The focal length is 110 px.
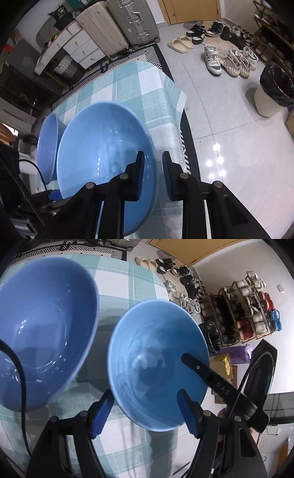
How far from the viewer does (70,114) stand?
0.970 ft

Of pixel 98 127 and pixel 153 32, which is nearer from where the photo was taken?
pixel 98 127

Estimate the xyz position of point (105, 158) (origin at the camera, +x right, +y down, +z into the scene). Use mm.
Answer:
(-82, 55, 182)

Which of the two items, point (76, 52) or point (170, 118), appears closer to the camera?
point (170, 118)

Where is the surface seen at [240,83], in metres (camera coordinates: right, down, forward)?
(0.637, -0.320, 0.582)

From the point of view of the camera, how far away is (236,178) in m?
0.443

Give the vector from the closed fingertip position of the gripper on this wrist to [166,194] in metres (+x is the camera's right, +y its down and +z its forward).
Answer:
(0.021, 0.065, 0.021)

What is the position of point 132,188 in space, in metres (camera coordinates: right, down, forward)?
(-0.013, 0.039, 0.065)

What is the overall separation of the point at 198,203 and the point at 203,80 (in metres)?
0.802

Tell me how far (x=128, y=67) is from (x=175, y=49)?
857 millimetres

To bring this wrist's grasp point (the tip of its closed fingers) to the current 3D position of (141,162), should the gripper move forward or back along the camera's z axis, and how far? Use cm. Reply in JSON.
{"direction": "back", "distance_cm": 4.0}

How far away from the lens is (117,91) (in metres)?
0.250

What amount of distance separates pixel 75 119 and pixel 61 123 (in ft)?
0.283

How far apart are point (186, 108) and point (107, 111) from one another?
1.952ft

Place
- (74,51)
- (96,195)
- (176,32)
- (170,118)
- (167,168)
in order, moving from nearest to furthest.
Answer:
(96,195) < (167,168) < (170,118) < (74,51) < (176,32)

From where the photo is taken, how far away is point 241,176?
43.3cm

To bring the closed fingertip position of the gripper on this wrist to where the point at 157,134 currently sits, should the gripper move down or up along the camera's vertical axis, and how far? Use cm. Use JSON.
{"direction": "up", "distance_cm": 2.6}

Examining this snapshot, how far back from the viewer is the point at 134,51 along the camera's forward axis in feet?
3.410

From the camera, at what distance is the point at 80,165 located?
0.158 m

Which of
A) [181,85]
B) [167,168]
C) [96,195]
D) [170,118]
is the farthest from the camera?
[181,85]

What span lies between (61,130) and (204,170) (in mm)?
613

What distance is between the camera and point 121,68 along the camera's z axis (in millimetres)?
279

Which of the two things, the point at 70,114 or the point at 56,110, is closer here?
the point at 70,114

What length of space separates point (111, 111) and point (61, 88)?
2.018 m

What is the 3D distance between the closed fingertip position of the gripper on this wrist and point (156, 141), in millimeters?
55

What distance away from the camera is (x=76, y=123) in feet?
0.468

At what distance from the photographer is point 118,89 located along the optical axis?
25.0cm
